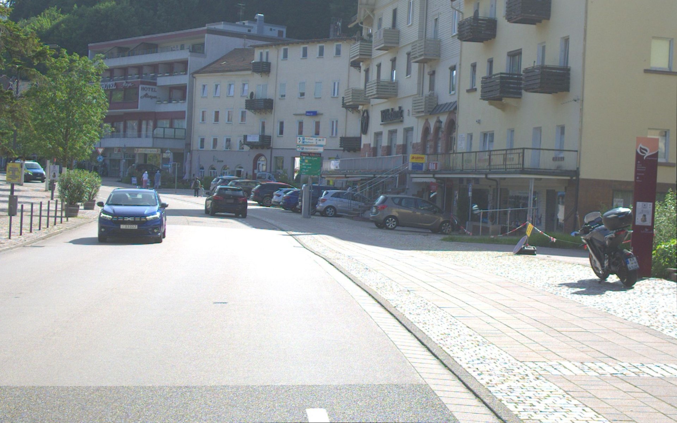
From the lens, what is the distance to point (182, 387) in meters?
9.45

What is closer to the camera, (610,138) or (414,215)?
(610,138)

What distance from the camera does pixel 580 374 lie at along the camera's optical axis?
10.5 metres

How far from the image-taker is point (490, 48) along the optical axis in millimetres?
62403

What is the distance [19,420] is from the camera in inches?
321

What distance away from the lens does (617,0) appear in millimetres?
48685

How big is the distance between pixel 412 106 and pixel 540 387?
67.9 metres

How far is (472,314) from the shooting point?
15.6 metres

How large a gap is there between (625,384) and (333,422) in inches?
126

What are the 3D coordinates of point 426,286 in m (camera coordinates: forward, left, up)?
(20.30, -1.52, -1.33)

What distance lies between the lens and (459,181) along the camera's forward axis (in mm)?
62795

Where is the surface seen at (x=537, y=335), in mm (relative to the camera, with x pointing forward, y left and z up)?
(13404, -2233, -1413)

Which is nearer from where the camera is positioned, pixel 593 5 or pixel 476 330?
pixel 476 330

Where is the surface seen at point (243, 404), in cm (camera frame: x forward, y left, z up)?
(876, 67, -142)

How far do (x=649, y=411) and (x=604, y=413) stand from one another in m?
0.34

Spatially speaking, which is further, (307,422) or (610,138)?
(610,138)

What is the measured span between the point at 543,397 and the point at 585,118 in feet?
136

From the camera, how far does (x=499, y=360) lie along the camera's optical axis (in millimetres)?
11379

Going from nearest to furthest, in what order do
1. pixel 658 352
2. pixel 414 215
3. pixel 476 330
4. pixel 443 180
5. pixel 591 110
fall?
pixel 658 352
pixel 476 330
pixel 591 110
pixel 414 215
pixel 443 180

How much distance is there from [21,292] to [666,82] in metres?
36.8

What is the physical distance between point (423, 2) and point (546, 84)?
25813mm

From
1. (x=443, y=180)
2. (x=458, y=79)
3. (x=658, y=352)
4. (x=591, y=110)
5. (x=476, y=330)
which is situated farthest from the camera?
(x=458, y=79)

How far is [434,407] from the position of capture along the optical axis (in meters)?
8.70
